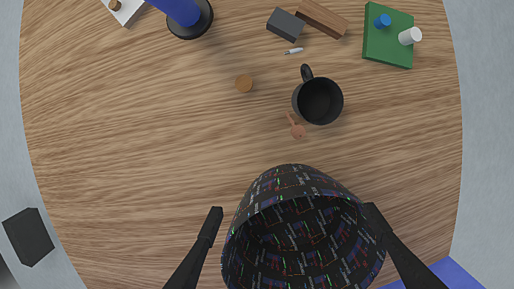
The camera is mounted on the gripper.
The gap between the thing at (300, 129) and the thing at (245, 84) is 73 millimetres.
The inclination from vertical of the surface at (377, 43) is 90 degrees.
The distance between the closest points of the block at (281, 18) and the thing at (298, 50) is 9 millimetres.
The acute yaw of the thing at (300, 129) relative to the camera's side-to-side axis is 59 degrees.
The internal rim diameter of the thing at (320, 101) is 73 millimetres.
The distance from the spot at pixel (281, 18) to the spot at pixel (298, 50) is 66 millimetres.
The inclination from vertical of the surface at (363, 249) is 4 degrees.
